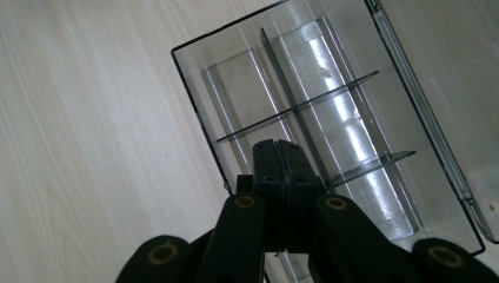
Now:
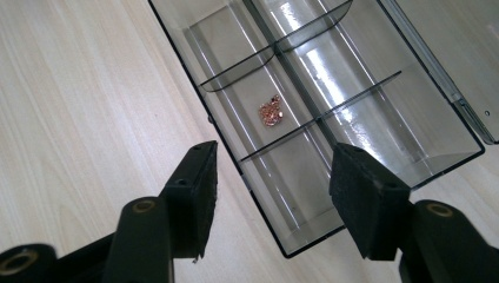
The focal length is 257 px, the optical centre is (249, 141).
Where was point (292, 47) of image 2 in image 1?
[310, 105]
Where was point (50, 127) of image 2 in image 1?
[56, 154]
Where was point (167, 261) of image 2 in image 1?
on the gripper
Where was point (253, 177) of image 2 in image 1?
hidden
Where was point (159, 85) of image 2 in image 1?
[172, 124]
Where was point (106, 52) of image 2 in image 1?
[118, 82]
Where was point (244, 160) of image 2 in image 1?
hidden
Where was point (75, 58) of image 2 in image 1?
[86, 84]
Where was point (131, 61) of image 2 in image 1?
[144, 95]
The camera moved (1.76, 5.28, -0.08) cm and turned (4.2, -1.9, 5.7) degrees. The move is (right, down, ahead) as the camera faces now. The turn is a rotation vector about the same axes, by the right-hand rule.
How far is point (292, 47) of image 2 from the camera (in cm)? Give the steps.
In image 1: (310, 105)
Lens distortion: small
Corrected for the turn = (310, 105) rotated by (-4.2, 1.9, -5.7) degrees = (316, 118)
Shift in y = 118 - 47 = 71 px
Pixels from centre = 118 - 141 = -23 px
Depth = (focal length * move down - pixels from centre * move ahead) / shift = (257 * 5.28 - (-23) * (-0.08)) / 71 = (1356.96 - 1.84) / 71 = 1355.12 / 71 = 19.1 cm
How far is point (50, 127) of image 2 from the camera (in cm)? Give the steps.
In image 1: (56, 154)
Lens distortion: small
Corrected for the turn = (56, 154) rotated by (-4.2, 1.9, -5.7) degrees = (70, 191)
Shift in y = 191 - 127 = 64 px
Pixels from centre = 191 - 141 = 50 px
Depth = (focal length * move down - pixels from centre * move ahead) / shift = (257 * 5.28 - 50 * (-0.08)) / 64 = (1356.96 - (-4)) / 64 = 1360.96 / 64 = 21.3 cm
